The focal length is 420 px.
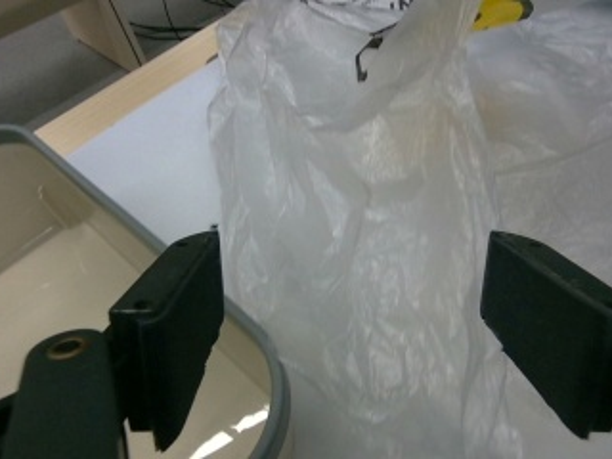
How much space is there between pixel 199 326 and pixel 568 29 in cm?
47.9

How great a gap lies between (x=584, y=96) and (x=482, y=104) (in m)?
0.084

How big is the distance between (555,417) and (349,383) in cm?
10.5

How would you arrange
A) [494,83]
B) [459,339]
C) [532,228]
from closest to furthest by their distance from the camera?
1. [459,339]
2. [532,228]
3. [494,83]

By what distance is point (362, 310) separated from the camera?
0.814ft

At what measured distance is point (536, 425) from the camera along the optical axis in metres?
0.203

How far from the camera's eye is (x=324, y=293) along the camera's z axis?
10.16 inches

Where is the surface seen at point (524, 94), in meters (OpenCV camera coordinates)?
(0.189, -0.116, 0.350)

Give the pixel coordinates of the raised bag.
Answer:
(364, 192)

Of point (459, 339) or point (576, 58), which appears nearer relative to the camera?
point (459, 339)

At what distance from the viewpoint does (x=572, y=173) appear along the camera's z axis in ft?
0.967

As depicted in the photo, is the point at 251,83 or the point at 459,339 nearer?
the point at 459,339

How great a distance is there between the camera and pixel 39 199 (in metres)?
0.293

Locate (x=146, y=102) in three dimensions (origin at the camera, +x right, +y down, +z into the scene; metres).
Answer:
(-0.167, -0.133, 0.437)

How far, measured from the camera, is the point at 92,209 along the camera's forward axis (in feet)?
0.799

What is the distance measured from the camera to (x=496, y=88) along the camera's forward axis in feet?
1.180

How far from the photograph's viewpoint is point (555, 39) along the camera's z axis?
39.5 centimetres

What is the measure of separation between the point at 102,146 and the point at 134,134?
3.0cm
